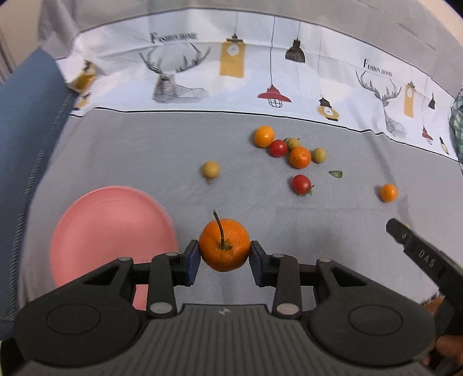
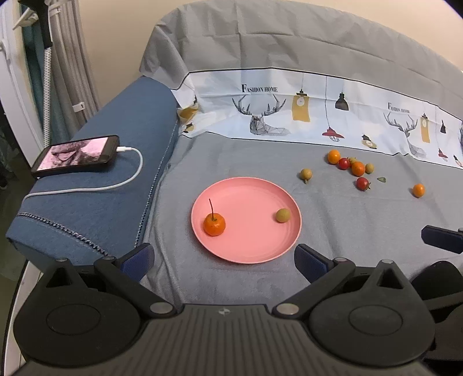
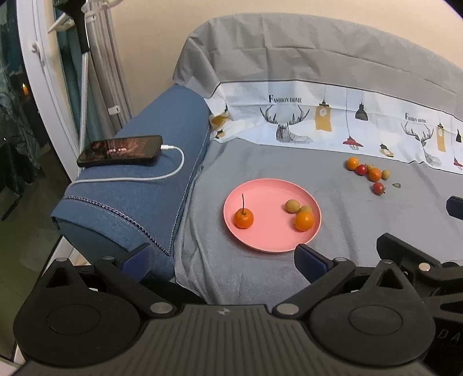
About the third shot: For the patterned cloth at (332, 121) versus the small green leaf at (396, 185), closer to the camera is the small green leaf.
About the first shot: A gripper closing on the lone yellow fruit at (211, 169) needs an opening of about 3.3 cm.
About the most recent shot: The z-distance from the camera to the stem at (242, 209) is 41.1 cm.
